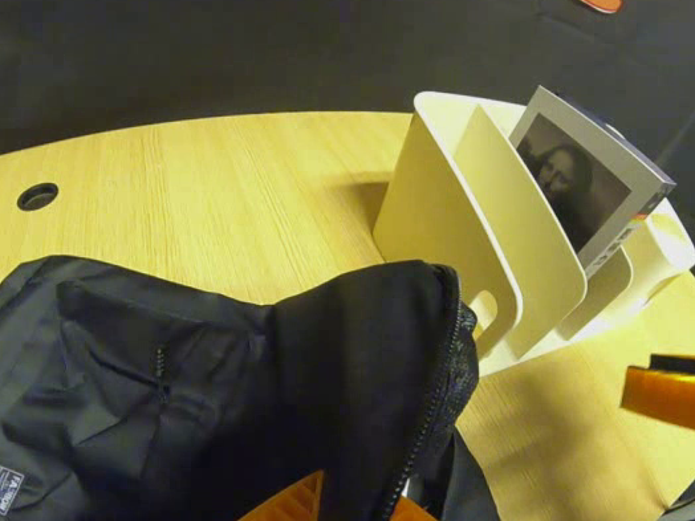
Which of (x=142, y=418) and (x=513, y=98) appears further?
(x=513, y=98)

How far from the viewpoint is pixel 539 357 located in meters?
0.442

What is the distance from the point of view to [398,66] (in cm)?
64.2

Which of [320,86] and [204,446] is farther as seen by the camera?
[320,86]

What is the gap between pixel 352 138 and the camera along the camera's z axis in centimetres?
66.3

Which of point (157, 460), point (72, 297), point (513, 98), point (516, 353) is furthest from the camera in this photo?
point (513, 98)

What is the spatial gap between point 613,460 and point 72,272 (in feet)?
1.999

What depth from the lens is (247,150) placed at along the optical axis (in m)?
0.587

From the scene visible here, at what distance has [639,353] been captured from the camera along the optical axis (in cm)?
49.1

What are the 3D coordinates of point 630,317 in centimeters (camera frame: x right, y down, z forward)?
(42.9, 8.1, 53.5)

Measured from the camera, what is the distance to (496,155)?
0.415 meters

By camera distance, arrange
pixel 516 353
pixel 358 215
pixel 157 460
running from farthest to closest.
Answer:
pixel 358 215 > pixel 516 353 > pixel 157 460

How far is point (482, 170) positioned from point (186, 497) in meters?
0.440

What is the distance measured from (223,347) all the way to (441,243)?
0.702ft

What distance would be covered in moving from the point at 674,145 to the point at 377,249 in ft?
3.696

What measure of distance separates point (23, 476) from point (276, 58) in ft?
2.086

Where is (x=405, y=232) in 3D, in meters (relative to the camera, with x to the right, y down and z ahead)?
(0.059, -0.033, 0.435)

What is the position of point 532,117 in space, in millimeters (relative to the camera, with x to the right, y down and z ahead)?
(197, -181, 405)

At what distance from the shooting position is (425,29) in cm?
57.4

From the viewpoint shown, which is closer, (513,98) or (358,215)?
(358,215)

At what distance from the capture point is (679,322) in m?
0.573

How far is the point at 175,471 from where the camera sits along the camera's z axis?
245mm

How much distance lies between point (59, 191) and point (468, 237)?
0.500 m
